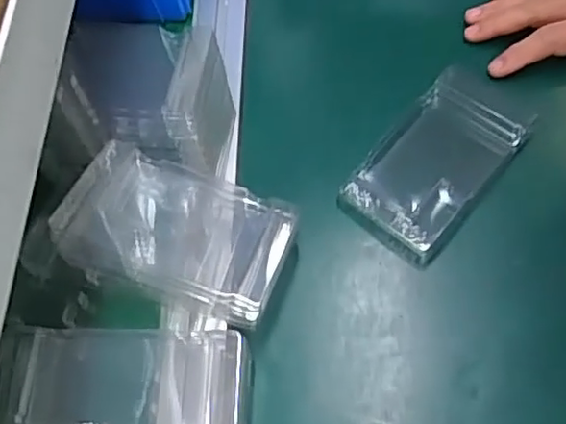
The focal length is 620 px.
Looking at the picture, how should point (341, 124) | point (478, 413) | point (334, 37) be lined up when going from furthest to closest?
point (341, 124)
point (334, 37)
point (478, 413)

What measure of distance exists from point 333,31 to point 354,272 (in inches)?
17.16

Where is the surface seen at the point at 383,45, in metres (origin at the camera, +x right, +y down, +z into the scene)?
(0.126, -0.206, 0.765)

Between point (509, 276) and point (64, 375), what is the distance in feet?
0.886

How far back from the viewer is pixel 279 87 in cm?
80.3

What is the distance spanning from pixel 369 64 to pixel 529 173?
0.408 m

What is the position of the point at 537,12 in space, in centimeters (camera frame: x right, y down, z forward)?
(18.1, -14.2, 43.5)

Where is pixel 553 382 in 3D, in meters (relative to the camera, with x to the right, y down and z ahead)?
(0.155, 0.097, 0.350)

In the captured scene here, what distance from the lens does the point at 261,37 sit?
75.1cm

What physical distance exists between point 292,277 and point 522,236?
0.488 ft

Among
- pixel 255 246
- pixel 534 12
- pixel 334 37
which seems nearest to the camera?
pixel 255 246

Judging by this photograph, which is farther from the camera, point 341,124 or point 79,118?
point 341,124

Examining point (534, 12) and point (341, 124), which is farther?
point (341, 124)

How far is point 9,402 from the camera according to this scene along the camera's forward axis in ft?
1.109

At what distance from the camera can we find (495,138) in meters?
0.431

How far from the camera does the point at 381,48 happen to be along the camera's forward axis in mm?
767

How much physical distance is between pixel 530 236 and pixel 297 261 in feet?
0.492

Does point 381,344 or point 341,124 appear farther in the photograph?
point 341,124

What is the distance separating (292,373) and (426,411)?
0.079 metres

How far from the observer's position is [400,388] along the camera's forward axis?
35.4cm

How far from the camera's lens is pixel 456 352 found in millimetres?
363

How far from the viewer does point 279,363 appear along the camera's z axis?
0.366m

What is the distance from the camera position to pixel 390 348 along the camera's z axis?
0.367 metres
